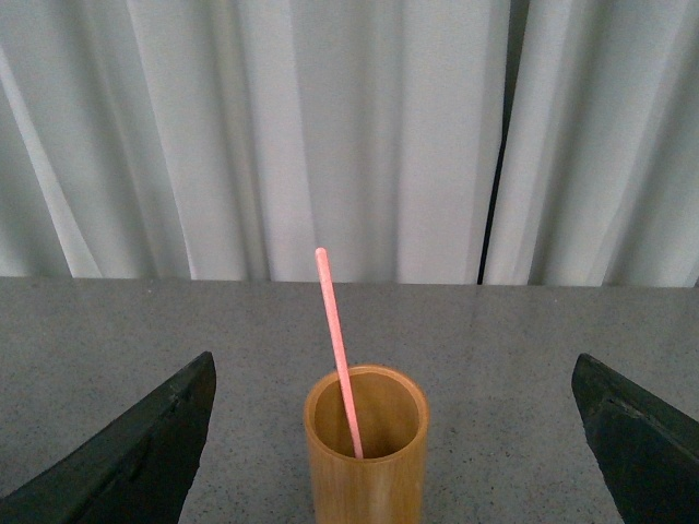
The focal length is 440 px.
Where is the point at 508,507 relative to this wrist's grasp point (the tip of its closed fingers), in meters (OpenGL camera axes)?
(0.124, -0.176, -0.257)

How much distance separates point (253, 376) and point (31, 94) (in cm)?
42.9

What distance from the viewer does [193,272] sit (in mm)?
672

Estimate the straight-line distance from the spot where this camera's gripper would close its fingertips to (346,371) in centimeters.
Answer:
21.1

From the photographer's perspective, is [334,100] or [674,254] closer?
[334,100]

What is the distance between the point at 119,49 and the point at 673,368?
763mm

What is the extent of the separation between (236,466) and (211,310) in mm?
258

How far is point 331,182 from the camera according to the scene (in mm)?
585

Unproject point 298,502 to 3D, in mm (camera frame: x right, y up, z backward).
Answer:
(-43, -198, -364)

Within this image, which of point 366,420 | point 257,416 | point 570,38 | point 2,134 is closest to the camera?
point 366,420

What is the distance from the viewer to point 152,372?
0.50 metres

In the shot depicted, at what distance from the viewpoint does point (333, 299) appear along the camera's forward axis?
307 mm

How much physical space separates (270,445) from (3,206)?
57.1cm

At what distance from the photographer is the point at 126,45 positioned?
20.68 inches

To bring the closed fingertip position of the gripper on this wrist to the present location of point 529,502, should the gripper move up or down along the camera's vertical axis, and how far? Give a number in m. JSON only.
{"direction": "down", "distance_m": 0.174}

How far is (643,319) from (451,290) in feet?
0.83

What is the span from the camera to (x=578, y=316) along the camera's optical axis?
0.58 meters

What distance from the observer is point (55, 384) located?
489 mm

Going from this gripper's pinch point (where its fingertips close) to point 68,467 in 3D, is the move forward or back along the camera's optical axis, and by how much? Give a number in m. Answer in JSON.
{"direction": "back", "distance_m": 0.036}

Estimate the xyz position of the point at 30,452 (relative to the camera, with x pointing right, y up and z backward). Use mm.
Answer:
(-306, -177, -412)

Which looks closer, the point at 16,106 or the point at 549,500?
the point at 549,500

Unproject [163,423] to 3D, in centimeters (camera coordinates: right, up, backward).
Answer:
(-3.3, -2.7, -7.6)

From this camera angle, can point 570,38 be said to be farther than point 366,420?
Yes

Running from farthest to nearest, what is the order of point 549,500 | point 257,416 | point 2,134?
point 2,134 → point 257,416 → point 549,500

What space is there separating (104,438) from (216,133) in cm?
54.8

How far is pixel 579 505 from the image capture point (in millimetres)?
357

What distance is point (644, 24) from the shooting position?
1.553ft
